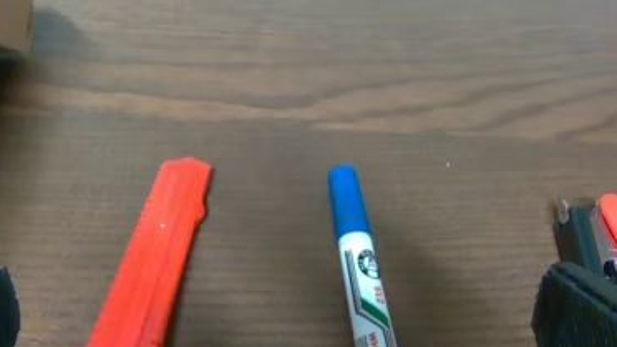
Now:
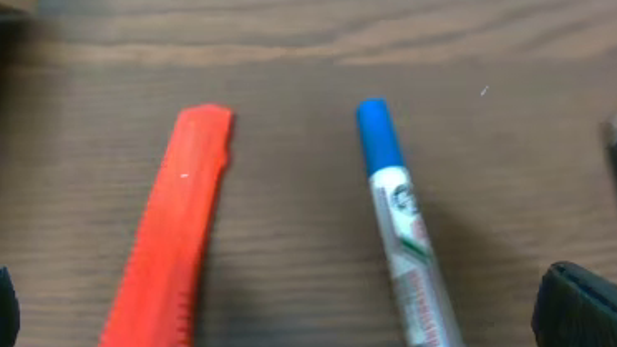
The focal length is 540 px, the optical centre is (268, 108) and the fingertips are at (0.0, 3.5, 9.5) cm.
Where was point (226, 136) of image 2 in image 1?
[204, 190]
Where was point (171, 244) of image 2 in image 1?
[146, 293]
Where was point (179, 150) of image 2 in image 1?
[159, 200]
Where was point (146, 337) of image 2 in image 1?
out of view
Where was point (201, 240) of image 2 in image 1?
[175, 291]
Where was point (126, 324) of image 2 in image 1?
out of view
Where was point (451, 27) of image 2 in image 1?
[421, 101]
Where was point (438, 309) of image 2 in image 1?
out of view
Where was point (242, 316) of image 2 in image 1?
out of view
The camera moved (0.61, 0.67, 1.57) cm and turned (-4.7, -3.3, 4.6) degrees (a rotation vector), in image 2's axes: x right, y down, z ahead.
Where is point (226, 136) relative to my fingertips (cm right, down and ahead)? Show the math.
Same point in image 1: (204, 190)
Lens distortion: small
With the camera's turn undone = (204, 190) rotated by (4.7, 3.3, -4.6) degrees = (241, 148)
Shift in x = 241 - 226 = 15 px
Pixels from centre = 241 - 268 = -27 px
Depth = (focal length · move right - pixels from centre · move ahead) / shift = (540 · 0.61 - (-27) · 1.57) / 15 = (329.4 - (-42.39)) / 15 = 371.79 / 15 = 24.8 cm
Right of the camera = (x - centre x) · depth / focal length = (226 - 268) · 24.8 / 540 = -1.9 cm
Down from the camera = (y - centre y) · depth / focal length = (136 - 108) · 24.8 / 540 = 1.3 cm
From the fingertips = (right, down, depth) - fingertips = (-1.9, 1.3, 24.8) - (0.0, 3.5, 9.5) = (-1.9, -2.2, 15.3) cm
Between the fingers? no
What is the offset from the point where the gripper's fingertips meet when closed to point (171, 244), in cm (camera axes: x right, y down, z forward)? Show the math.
Same point in image 1: (146, 293)
Lens distortion: small
With the camera's turn undone = (146, 293) rotated by (4.7, 3.3, -4.6) degrees = (194, 251)
Shift in x = 194 - 171 = 23 px
Pixels from centre = 194 - 268 = -74 px
Depth = (focal length · move right - pixels from centre · move ahead) / shift = (540 · 0.61 - (-74) · 1.57) / 23 = (329.4 - (-116.18)) / 23 = 445.58 / 23 = 19.4 cm
Right of the camera = (x - centre x) · depth / focal length = (171 - 268) · 19.4 / 540 = -3.5 cm
Down from the camera = (y - centre y) · depth / focal length = (244 - 108) · 19.4 / 540 = 4.9 cm
From the fingertips = (right, down, depth) - fingertips = (-3.5, 4.9, 19.4) - (0.0, 3.5, 9.5) = (-3.5, 1.4, 9.9) cm
Between the fingers? no
